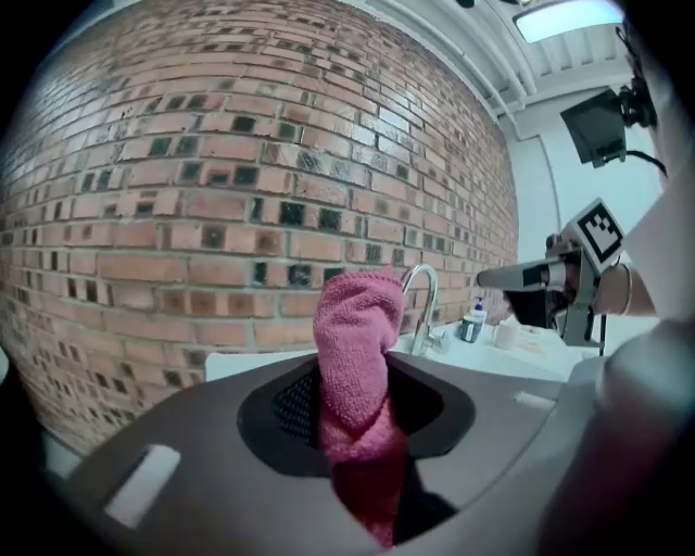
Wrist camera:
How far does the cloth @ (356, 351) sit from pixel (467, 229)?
About 73.2 cm, straight-line.
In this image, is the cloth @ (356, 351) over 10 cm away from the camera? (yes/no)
No
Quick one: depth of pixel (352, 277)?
Approximately 9.3 cm.
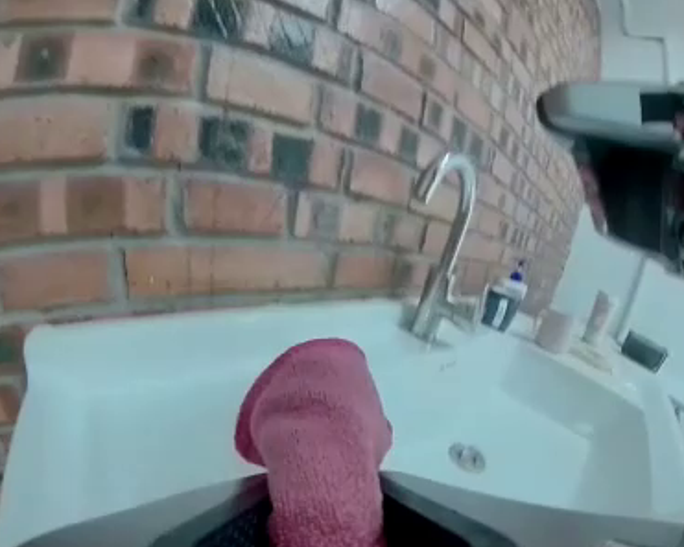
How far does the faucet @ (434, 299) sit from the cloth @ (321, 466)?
About 39.0 cm, straight-line.
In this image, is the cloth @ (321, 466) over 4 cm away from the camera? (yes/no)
Yes
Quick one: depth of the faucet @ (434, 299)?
Approximately 42.6 cm.
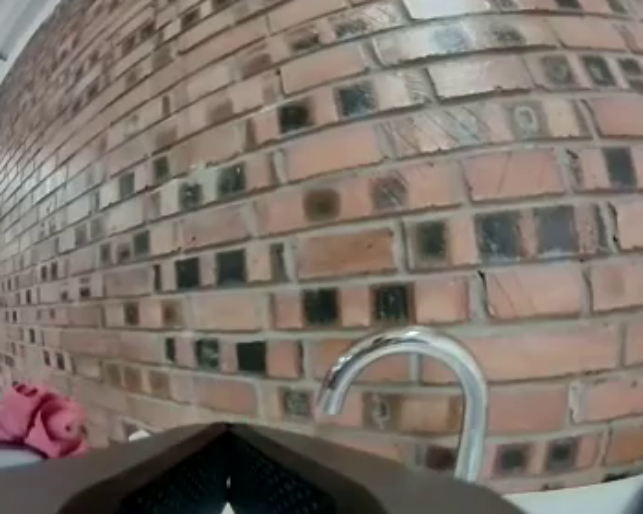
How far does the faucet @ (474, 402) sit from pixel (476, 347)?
About 8.8 cm, straight-line.
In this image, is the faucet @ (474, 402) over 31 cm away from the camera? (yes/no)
No
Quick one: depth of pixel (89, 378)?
Approximately 43.2 cm.
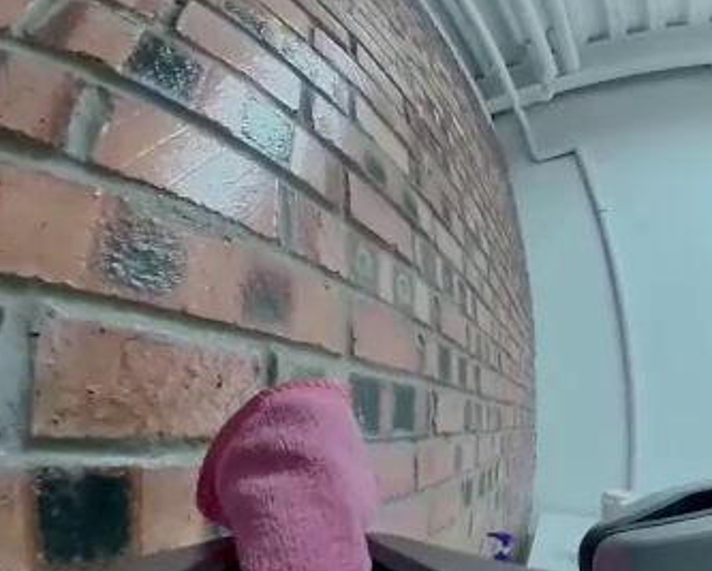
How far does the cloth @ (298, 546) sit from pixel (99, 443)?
About 9.6 cm, straight-line.
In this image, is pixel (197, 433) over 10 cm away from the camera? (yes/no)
Yes
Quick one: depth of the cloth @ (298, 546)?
Approximately 5.9 cm.
